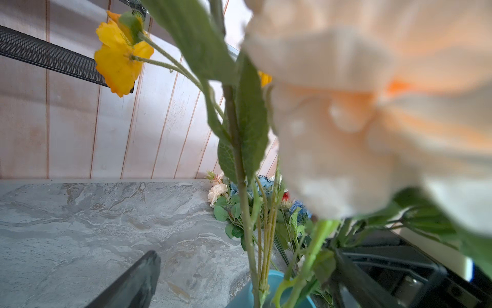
(1) How far is the green leaf near x=221, y=214 from the end effector fingertips in cm?
Solution: 41.3
(2) Need to align with the vase near x=277, y=278: what's my horizontal and vertical correction in cm? Count left and up as positive.
Solution: [-3.6, -8.0]
(3) How deep is the vase near x=277, y=278 relative to the fingertips, in the gripper's pointing direction in cm?
Solution: 3.7
